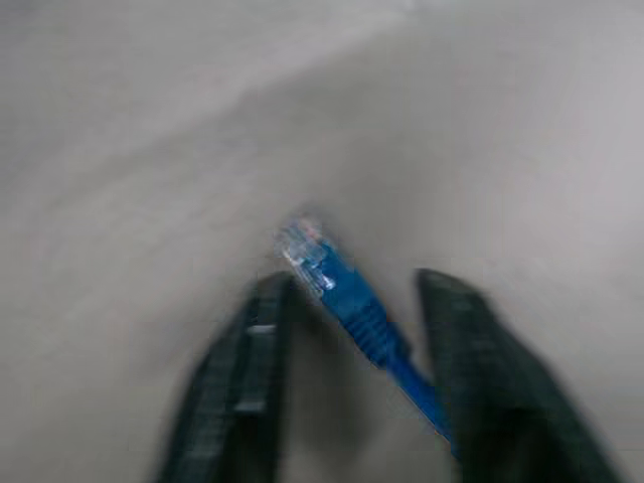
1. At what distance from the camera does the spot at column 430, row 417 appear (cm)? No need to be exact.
10cm
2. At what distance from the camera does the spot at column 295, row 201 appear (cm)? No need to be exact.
12cm
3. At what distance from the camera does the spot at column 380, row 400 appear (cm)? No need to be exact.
10cm
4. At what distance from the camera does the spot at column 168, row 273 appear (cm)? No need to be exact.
11cm
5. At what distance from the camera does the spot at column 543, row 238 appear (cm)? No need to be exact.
11cm
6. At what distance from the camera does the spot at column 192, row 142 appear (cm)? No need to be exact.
12cm
